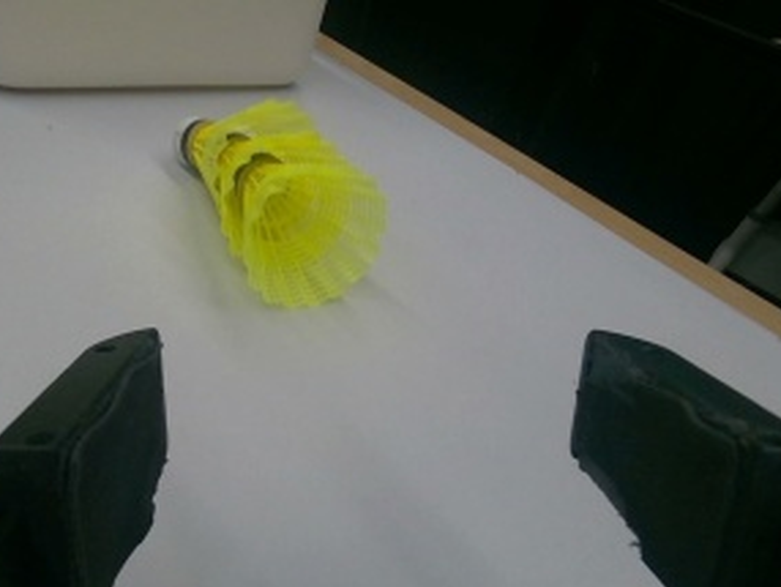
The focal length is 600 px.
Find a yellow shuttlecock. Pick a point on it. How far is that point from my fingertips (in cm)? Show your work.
Where the fingertips would meet: at (365, 362), depth ≈ 11.2 cm
Yellow shuttlecock: at (301, 206), depth ≈ 27.1 cm
Forward = object depth - fingertip depth = 27.1 - 11.2 = 15.9 cm
Right of the fingertips ≈ -1.6 cm
Down from the fingertips ≈ -6.2 cm
Total distance = √(forward² + right² + down²) = √(15.9² + (-1.6)² + (-6.2)²) = 17.1 cm
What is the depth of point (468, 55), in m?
1.462
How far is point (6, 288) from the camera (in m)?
0.222
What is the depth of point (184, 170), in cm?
32.2
